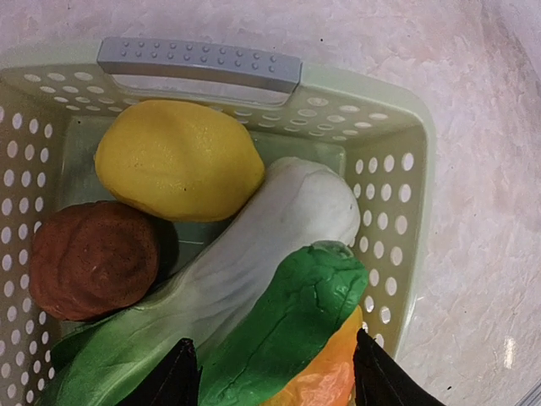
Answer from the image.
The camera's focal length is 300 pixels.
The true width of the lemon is five centimetres.
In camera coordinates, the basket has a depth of twelve centimetres.
